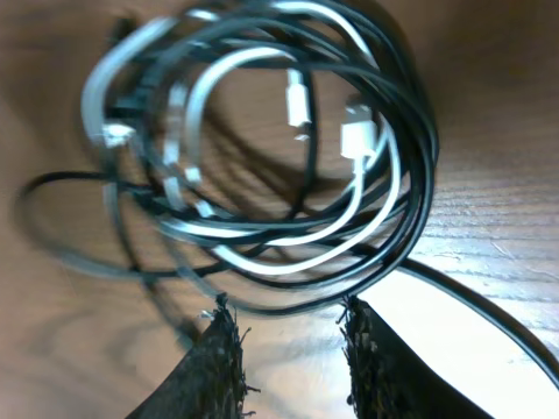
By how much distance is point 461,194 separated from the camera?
157 millimetres

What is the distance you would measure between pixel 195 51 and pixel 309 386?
187mm

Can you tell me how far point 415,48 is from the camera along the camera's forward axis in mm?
154

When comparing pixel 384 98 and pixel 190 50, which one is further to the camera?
pixel 190 50

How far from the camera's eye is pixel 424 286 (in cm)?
17.1

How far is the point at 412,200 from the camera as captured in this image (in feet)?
0.53

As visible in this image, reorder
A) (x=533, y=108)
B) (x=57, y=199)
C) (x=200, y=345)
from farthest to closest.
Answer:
(x=57, y=199) > (x=533, y=108) > (x=200, y=345)

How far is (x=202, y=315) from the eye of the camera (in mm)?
232

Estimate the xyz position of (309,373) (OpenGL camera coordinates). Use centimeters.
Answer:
(1.6, -8.9, -20.6)

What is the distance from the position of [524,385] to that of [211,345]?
0.15 metres

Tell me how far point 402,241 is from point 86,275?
0.22 meters

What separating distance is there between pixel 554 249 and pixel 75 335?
31.5 cm

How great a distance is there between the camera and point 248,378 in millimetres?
226

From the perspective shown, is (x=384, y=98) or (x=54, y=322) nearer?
(x=384, y=98)

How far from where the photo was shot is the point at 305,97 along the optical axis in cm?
17.5

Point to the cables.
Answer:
[263, 153]

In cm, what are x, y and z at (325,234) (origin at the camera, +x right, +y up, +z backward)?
(2.1, -1.2, -17.4)

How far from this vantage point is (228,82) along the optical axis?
194mm
